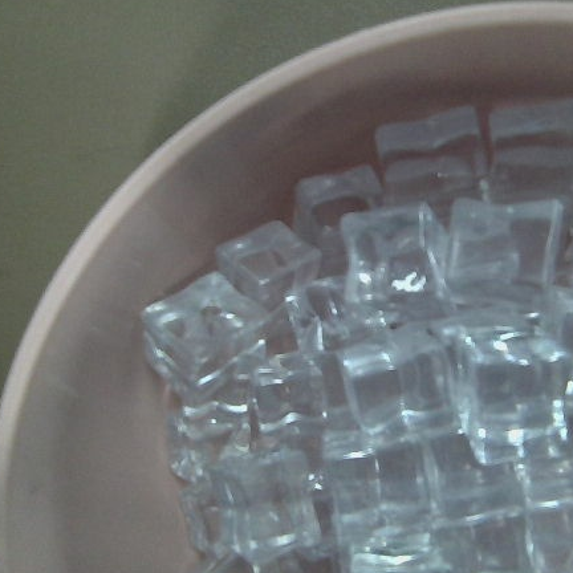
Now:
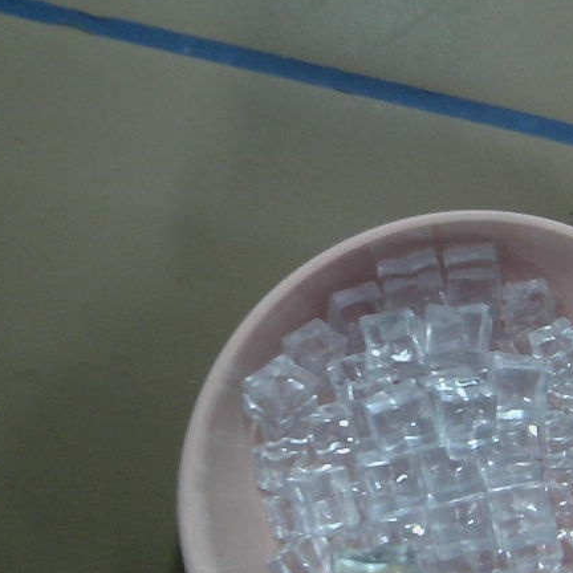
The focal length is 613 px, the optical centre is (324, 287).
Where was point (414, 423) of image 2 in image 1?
[418, 392]
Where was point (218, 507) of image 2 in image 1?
[88, 513]
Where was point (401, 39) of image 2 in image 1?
out of view
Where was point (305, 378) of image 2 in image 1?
[249, 313]
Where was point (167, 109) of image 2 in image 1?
out of view
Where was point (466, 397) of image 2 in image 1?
[508, 356]
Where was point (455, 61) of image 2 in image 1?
out of view
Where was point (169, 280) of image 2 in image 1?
[61, 157]
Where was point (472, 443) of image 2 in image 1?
[509, 429]
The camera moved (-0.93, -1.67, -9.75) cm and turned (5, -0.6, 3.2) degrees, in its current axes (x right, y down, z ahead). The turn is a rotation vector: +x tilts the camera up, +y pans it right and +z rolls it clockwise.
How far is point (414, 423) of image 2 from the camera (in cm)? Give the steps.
Same point in image 1: (418, 392)
Lens distortion: small
With the camera's turn undone = (418, 392) rotated by (-5, 0.6, -3.2) degrees = (434, 442)
Parallax in x = 434 - 414 = 20 px
Pixels from centre = 434 - 324 = 110 px
Depth = (focal length · move right - pixels from centre · move ahead) / parallax = (613 · (-0.93) - 110 · (-9.75)) / 20 = (-570.09 - (-1072.5)) / 20 = 502.41 / 20 = 25.1 cm
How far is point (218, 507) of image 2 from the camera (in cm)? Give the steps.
Same point in image 1: (88, 513)
Lens distortion: small
With the camera's turn undone = (88, 513) rotated by (-5, 0.6, -3.2) degrees = (101, 588)
Parallax in x = 101 - 218 = -117 px
Pixels from centre = 101 - 324 = -223 px
Depth = (focal length · move right - pixels from centre · move ahead) / parallax = (613 · (-0.93) - (-223) · (-9.75)) / (-117) = (-570.09 - 2174.25) / (-117) = -2744.34 / (-117) = 23.5 cm
